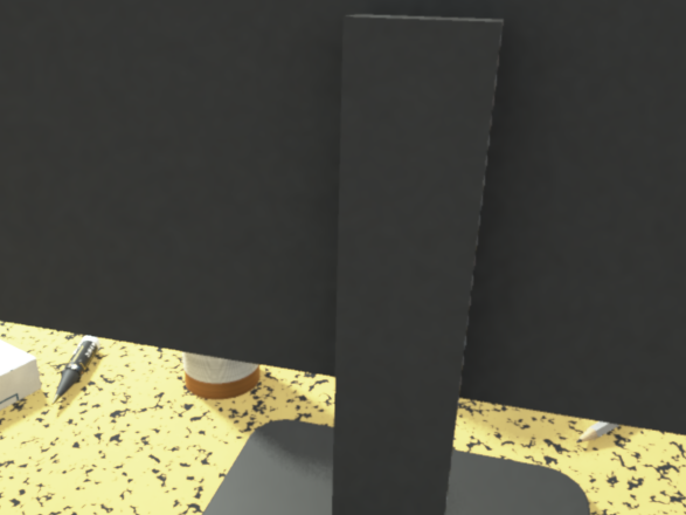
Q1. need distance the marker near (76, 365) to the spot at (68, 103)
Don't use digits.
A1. ten inches

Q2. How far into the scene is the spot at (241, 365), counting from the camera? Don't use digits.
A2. nineteen inches

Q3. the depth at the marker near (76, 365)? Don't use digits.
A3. nineteen inches

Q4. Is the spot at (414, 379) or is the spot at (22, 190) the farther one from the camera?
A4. the spot at (22, 190)

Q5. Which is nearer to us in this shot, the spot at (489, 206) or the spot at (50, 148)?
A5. the spot at (489, 206)

